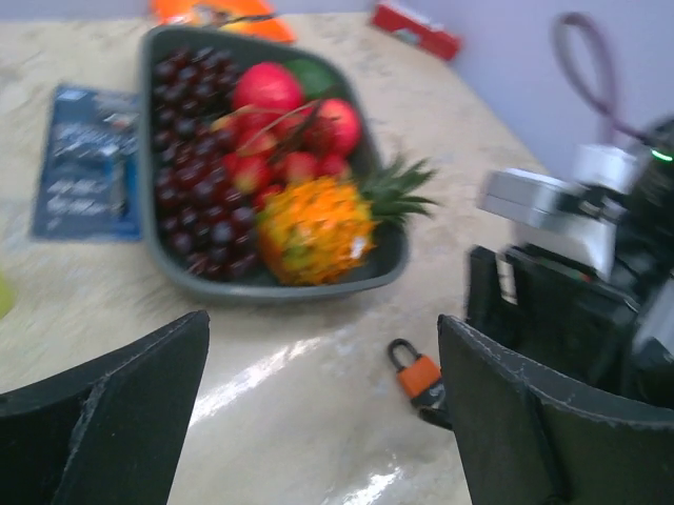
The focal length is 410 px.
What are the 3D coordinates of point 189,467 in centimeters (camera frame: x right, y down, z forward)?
(-11.6, 15.9, 30.6)

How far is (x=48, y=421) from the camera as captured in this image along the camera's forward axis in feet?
0.22

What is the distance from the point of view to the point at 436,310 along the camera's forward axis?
0.48 metres

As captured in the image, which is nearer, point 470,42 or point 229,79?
point 229,79

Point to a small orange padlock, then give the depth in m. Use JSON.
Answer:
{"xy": [418, 374], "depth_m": 0.400}

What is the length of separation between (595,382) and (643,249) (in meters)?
0.10

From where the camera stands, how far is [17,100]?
1.339 feet

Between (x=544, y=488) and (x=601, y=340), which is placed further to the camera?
(x=601, y=340)

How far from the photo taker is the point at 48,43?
1.511 ft

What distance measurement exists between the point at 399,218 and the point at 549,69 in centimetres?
52.8

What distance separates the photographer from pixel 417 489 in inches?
14.25

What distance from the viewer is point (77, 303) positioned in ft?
1.10

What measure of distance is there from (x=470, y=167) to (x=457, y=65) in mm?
324

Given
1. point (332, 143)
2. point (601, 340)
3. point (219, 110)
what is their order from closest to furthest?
point (601, 340) → point (332, 143) → point (219, 110)

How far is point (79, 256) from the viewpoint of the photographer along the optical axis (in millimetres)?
354

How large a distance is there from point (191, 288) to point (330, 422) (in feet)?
0.55

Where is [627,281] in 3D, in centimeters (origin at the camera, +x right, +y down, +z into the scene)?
(17.4, 1.6, 25.0)

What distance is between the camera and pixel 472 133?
0.71 m
